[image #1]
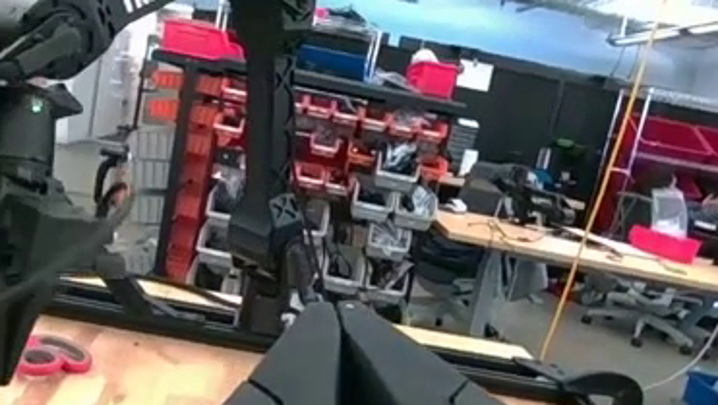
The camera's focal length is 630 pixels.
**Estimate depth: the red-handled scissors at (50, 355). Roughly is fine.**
2 feet.

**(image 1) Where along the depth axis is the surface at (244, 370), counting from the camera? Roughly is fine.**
2 feet.

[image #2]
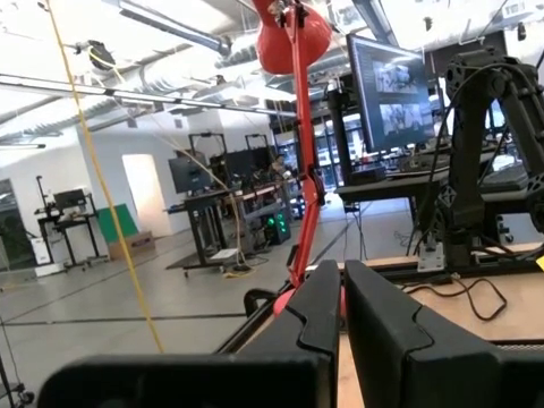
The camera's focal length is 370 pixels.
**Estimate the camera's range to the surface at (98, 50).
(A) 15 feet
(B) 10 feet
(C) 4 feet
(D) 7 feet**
A

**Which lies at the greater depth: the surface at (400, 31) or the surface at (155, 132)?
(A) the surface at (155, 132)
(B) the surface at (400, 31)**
A

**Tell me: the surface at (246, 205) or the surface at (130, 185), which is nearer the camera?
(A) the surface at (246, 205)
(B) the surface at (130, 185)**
A

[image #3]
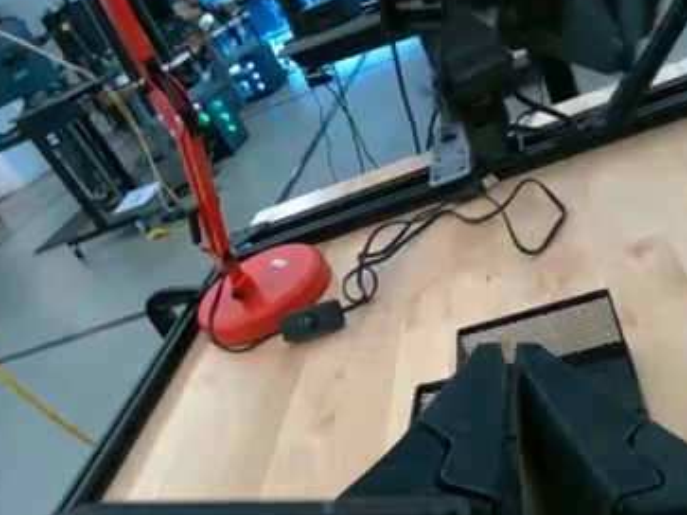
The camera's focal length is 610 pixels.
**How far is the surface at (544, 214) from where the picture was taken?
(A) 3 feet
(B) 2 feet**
B

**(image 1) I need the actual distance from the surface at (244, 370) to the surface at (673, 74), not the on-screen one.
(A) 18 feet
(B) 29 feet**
A

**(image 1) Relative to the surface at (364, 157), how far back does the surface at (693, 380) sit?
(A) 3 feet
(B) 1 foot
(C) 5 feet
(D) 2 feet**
A

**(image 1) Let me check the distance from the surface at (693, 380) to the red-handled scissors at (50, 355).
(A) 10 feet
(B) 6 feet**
A

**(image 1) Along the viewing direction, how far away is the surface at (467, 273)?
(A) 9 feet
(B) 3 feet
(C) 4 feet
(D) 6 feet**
A

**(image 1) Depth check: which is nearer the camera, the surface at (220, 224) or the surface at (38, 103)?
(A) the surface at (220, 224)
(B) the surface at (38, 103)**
B

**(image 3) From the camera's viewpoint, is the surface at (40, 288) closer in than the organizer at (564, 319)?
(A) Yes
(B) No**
B

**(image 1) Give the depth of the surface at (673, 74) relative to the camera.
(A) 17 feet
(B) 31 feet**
A

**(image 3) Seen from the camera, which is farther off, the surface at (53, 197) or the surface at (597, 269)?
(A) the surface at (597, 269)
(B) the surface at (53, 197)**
B

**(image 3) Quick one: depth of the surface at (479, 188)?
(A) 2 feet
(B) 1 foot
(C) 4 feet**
A

